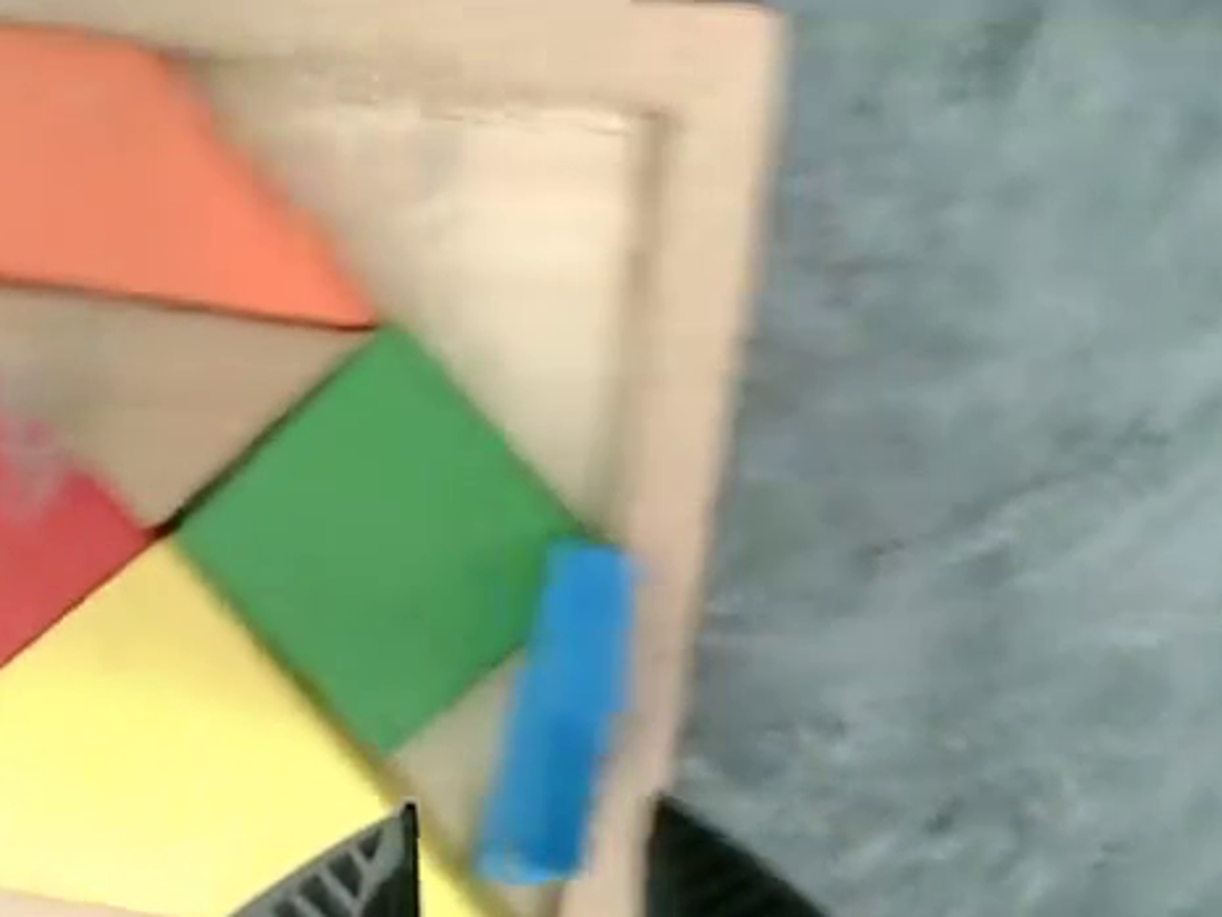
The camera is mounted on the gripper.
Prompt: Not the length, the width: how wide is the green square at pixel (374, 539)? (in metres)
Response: 0.038 m

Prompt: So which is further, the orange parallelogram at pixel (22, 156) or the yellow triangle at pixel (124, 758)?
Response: The yellow triangle

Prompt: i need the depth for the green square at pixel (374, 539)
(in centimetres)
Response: 13.8 cm

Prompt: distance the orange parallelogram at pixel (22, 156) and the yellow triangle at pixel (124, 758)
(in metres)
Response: 0.071 m

